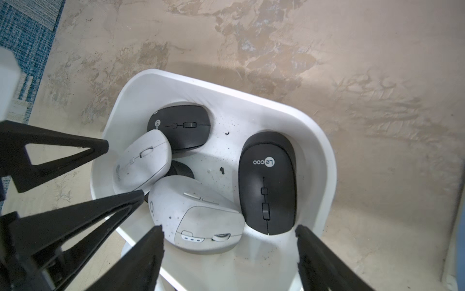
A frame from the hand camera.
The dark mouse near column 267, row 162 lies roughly 8.5 centimeters from the fingertips.
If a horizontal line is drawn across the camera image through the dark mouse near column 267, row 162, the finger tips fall below it.
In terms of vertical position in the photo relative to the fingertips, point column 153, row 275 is further down.
